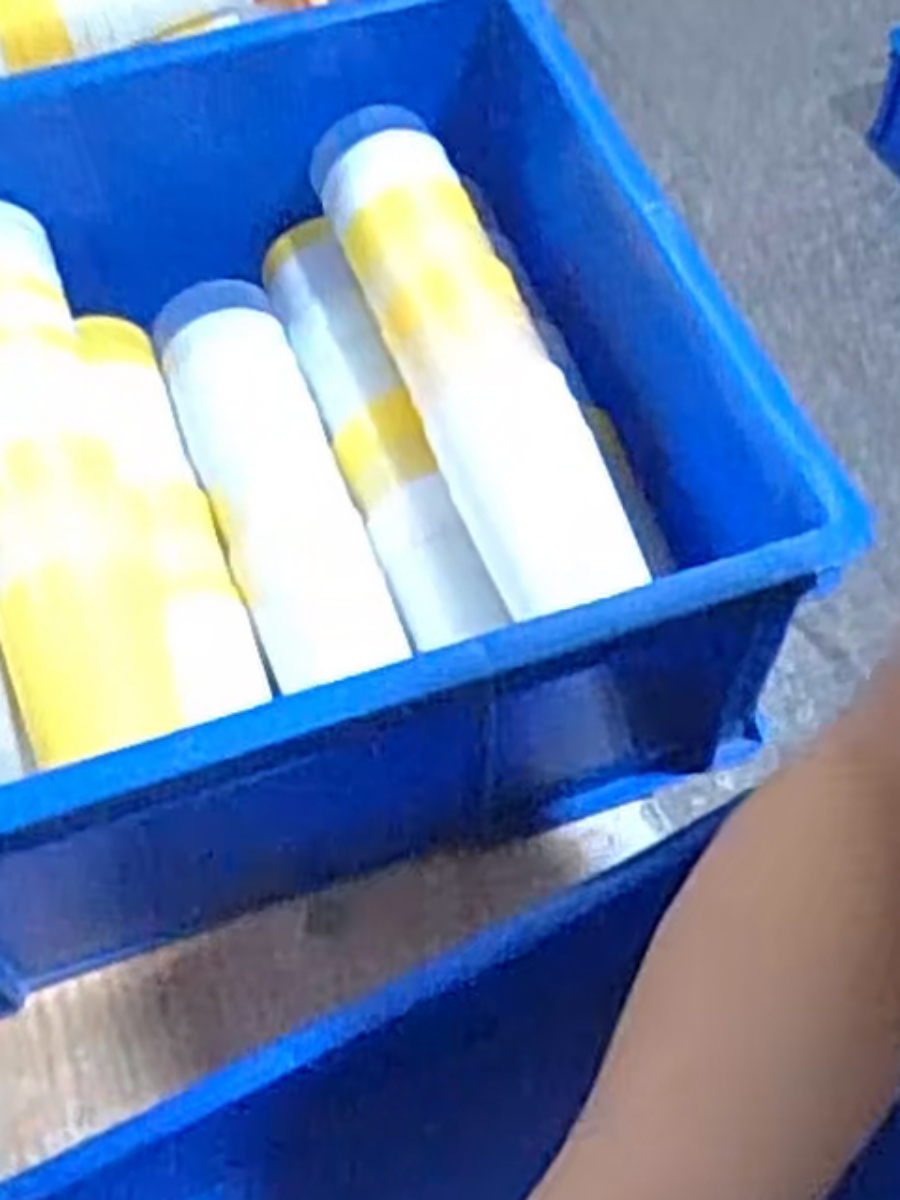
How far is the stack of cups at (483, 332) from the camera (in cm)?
61.2
